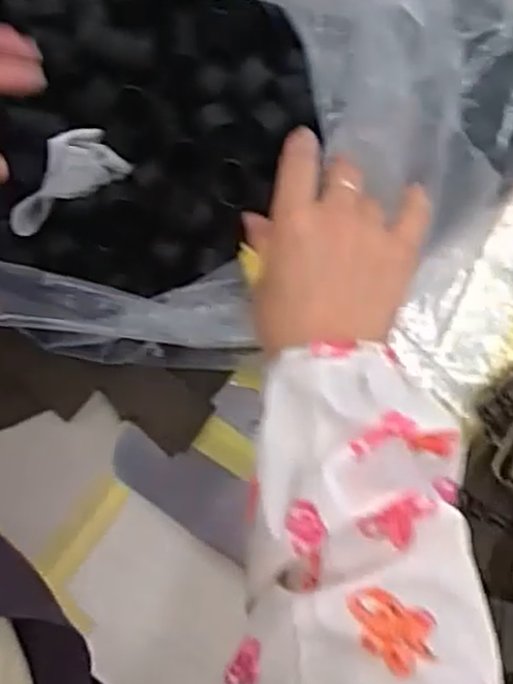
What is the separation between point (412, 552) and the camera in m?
0.311

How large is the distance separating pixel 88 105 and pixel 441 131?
0.726 feet

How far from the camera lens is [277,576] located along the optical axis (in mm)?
326

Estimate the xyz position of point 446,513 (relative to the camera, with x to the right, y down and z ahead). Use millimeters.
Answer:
(73, 66, 316)

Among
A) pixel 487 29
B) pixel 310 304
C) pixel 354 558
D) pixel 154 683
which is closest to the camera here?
pixel 354 558

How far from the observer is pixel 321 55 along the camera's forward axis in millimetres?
497

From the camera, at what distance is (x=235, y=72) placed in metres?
0.473

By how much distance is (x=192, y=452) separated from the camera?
50.4 centimetres

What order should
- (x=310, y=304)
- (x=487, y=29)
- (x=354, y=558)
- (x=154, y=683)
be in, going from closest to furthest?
(x=354, y=558)
(x=310, y=304)
(x=154, y=683)
(x=487, y=29)

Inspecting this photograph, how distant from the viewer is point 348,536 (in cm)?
31.4

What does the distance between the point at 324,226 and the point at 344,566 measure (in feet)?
0.476

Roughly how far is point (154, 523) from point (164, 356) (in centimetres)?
10.4

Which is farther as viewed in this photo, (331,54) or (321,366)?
(331,54)

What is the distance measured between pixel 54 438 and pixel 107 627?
0.385 ft

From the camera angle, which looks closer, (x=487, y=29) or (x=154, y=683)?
(x=154, y=683)

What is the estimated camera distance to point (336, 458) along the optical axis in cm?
30.8

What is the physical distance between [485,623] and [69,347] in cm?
26.4

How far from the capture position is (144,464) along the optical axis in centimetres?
50.1

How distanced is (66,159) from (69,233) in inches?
1.89

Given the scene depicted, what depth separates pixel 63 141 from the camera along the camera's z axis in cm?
45.4

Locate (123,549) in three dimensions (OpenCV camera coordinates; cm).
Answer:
(-8.1, 12.6, 48.4)

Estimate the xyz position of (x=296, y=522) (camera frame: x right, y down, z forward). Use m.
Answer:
(0.015, 0.068, 0.306)
